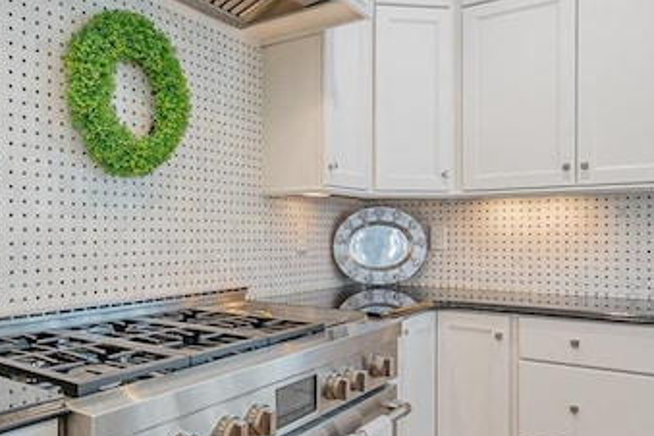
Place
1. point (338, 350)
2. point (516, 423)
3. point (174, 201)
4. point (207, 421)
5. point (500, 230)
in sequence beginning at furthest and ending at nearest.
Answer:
1. point (500, 230)
2. point (516, 423)
3. point (174, 201)
4. point (338, 350)
5. point (207, 421)

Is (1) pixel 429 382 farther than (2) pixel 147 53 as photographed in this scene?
Yes

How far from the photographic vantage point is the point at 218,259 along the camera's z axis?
2.20 metres

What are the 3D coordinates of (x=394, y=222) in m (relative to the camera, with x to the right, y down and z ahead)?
(0.34, 0.03, 3.11)

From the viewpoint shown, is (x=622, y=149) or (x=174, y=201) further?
(x=622, y=149)

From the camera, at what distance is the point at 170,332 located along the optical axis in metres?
1.55

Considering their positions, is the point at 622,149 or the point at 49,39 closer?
the point at 49,39

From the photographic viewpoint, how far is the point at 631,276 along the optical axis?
272 centimetres

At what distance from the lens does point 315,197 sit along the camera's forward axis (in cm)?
279

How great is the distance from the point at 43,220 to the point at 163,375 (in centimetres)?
70

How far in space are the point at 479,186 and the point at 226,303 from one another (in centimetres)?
129

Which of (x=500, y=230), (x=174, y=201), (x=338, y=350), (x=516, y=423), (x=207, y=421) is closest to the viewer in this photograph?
(x=207, y=421)

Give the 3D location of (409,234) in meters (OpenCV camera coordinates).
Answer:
(0.42, 0.09, 3.11)

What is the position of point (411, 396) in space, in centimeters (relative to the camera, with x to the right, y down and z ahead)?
(33, 72, 236)

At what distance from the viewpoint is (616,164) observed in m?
2.48

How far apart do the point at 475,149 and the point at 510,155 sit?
15cm

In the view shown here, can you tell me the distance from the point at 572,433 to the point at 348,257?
4.02 ft

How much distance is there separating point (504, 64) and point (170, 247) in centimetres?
168

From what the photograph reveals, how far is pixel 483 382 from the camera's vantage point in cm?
248

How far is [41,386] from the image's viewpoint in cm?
97

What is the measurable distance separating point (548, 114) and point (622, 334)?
94 centimetres

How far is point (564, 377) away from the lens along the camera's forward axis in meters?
2.33

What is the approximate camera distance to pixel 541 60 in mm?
2647
